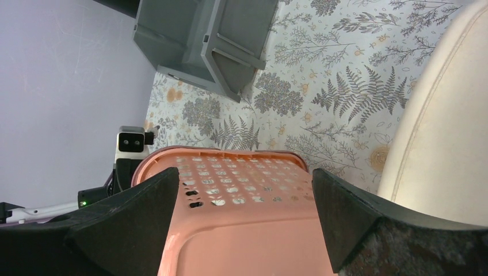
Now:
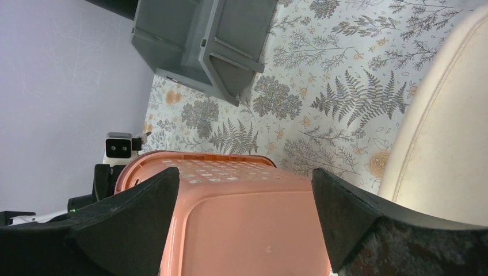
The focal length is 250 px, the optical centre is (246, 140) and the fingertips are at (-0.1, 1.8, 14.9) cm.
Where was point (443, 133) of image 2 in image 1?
[444, 122]
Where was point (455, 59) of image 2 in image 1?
[456, 48]
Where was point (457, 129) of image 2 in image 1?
[457, 118]
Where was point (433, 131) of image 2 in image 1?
[432, 123]
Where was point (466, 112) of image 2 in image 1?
[467, 101]
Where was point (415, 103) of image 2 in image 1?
[415, 97]
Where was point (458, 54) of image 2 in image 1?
[459, 44]
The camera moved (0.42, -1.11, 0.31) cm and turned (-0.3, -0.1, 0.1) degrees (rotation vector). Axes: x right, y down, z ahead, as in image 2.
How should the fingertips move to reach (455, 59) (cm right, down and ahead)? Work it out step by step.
In image 1: (456, 48)
Lens distortion: small
Corrected for the turn = (456, 48) rotated by (0.3, 0.1, -0.1) degrees = (457, 46)
Parallax in y = 46 - 59 = -13 px
Pixels from centre = 46 - 140 = -94 px
Depth = (focal length * move down - pixels from centre * move ahead) / parallax = (250 * (-1.11) - (-94) * 0.31) / (-13) = (-277.5 - (-29.14)) / (-13) = -248.36 / (-13) = 19.1 cm
Right of the camera: about 16.2 cm
Down from the camera: about -6.4 cm
From the fingertips = (right, down, depth) - fingertips = (16.2, -6.4, 19.1) - (-0.1, 1.8, 14.9) = (16.3, -8.2, 4.2) cm
Between the fingers? no
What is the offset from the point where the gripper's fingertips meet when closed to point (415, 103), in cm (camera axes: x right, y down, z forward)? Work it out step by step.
In image 1: (415, 97)
Lens distortion: small
Corrected for the turn = (415, 97) rotated by (0.3, 0.1, -0.1) degrees = (416, 95)
Parallax in y = 95 - 103 = -8 px, too small to triangulate
Estimated depth: about 21.2 cm
Right of the camera: about 14.6 cm
Down from the camera: about -3.2 cm
From the fingertips = (right, down, depth) - fingertips = (14.6, -3.2, 21.2) - (-0.1, 1.8, 14.9) = (14.7, -5.0, 6.3) cm
Between the fingers? no
